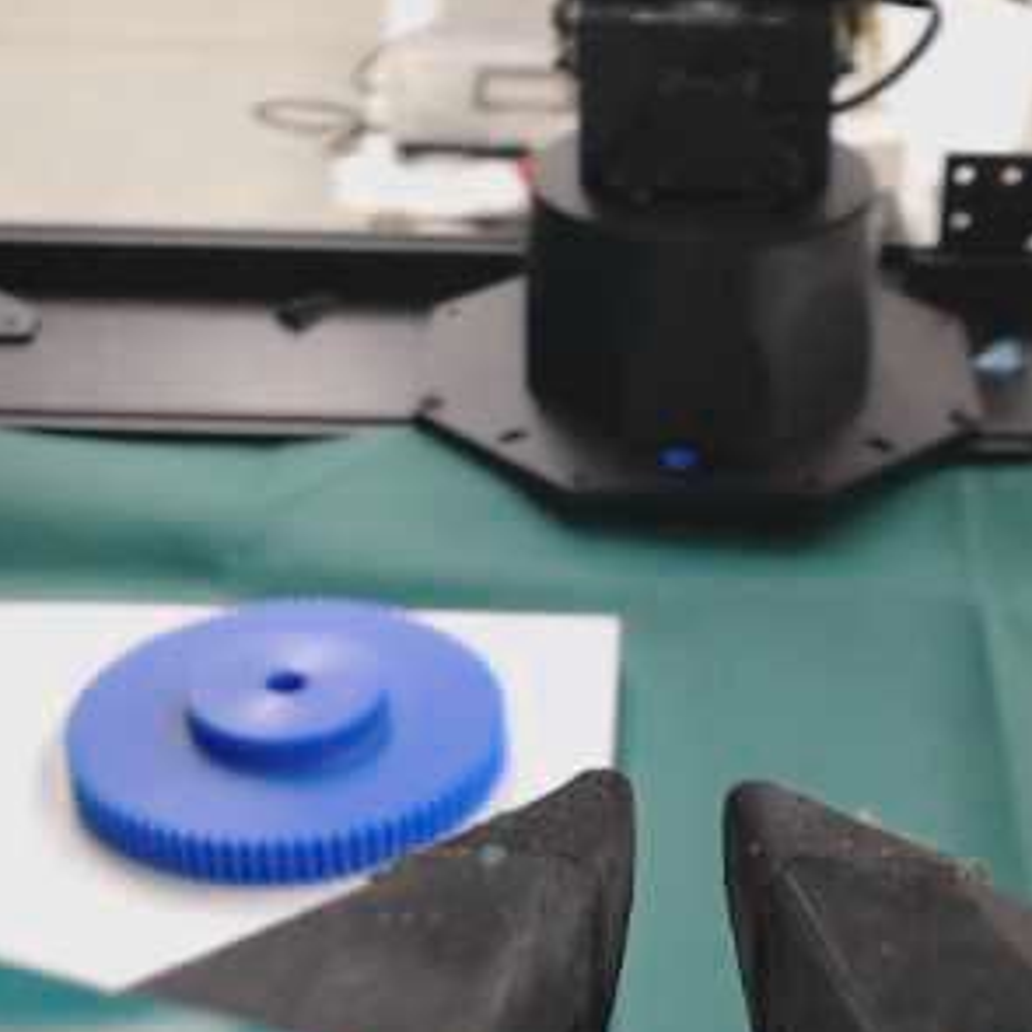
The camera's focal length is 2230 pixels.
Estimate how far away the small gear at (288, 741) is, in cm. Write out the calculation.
True size ~ 11.3 cm
Opposite edges: (68, 760), (500, 724)
Size in the image = sqrt((500 - 68)**2 + (760 - 724)**2) = 433 px
Distance = focal length * true size / size in the image = 2230 * 11.3 / 433 = 58.2 cm
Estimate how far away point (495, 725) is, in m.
0.59
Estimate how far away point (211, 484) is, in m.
0.72
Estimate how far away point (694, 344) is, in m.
0.70
